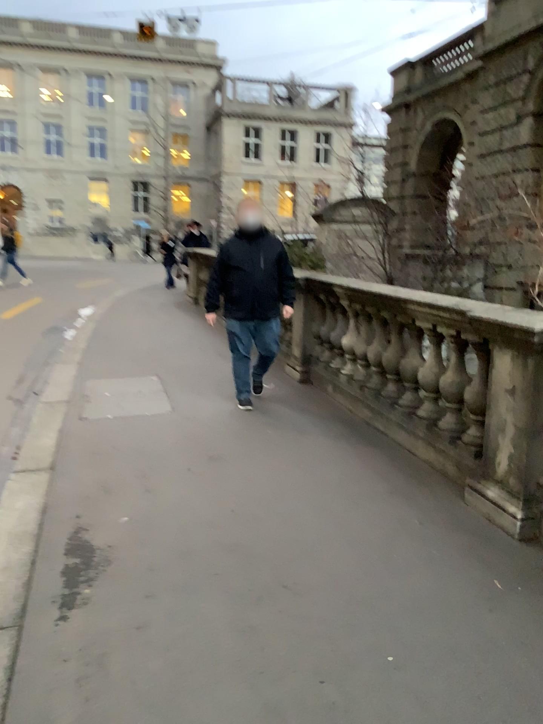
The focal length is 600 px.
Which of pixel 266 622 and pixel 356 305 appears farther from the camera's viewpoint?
pixel 356 305

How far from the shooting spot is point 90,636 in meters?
2.20

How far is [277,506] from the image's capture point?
3217 mm

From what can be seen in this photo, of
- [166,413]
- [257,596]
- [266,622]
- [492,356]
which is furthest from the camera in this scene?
[166,413]

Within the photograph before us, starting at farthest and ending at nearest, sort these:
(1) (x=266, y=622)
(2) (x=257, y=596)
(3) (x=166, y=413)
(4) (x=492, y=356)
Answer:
(3) (x=166, y=413)
(4) (x=492, y=356)
(2) (x=257, y=596)
(1) (x=266, y=622)

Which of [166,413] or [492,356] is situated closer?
[492,356]

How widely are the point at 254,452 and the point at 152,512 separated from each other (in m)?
1.01

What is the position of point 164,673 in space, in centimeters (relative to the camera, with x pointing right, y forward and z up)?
(-36, 201, -107)

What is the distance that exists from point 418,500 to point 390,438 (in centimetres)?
100

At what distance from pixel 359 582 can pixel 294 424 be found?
7.15 ft

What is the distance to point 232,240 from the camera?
488 cm

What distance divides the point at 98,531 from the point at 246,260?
2.60m

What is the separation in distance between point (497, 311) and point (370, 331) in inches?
69.3

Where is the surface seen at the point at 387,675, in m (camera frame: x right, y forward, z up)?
(0.39, 2.01, -1.08)

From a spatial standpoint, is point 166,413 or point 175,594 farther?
point 166,413

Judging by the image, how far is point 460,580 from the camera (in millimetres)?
2543

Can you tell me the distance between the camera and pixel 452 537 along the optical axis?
2.89 meters

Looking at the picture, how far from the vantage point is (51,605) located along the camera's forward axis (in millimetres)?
2387

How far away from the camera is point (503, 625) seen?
226 cm

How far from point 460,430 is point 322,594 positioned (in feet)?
5.21

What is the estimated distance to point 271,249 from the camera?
493 cm

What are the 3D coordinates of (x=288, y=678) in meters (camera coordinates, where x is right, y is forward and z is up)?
(0.06, 1.99, -1.08)

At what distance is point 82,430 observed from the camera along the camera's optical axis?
4.46 meters
